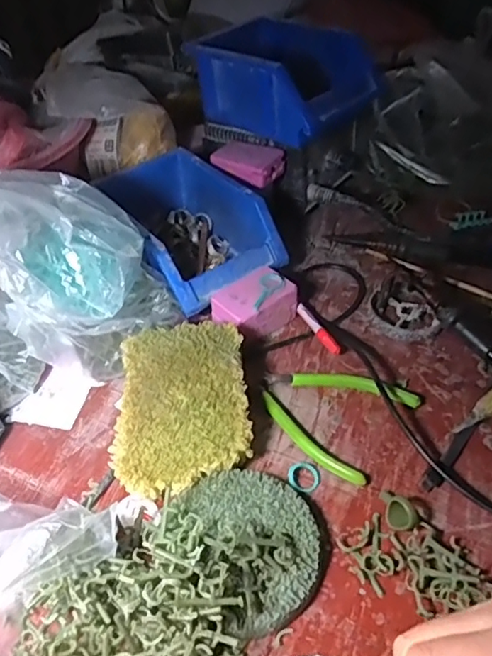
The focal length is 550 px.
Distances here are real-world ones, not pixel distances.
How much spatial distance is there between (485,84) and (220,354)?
1.632ft

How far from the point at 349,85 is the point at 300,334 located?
0.964ft

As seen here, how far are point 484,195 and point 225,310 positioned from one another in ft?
1.123

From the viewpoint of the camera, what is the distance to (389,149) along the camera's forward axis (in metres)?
0.623

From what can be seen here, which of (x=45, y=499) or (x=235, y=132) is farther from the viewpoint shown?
(x=235, y=132)

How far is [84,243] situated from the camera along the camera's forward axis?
16.59 inches

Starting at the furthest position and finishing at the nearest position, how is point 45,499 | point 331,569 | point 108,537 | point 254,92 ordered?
point 254,92
point 45,499
point 331,569
point 108,537

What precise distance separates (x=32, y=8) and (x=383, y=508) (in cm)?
173.9

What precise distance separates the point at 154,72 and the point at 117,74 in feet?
0.193

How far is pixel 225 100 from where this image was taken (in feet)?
1.978

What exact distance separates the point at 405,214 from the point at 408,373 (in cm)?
24.2

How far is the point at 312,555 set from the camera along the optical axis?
0.338 meters

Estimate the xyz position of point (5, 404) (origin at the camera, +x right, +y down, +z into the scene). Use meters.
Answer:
(-0.193, 0.062, 0.435)

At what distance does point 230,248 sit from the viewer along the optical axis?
1.957 feet

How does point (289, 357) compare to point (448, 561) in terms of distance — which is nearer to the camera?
point (448, 561)

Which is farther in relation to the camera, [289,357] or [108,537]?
[289,357]

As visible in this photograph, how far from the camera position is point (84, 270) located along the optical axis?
16.77 inches

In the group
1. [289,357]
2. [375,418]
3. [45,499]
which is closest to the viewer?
[45,499]

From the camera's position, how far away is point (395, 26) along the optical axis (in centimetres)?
90.2

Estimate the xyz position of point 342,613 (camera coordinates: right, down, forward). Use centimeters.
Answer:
(5.9, 17.5, 32.9)

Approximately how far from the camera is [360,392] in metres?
0.454

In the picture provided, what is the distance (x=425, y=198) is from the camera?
0.638m

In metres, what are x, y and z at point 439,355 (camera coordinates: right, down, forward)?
(0.169, 0.025, 0.482)
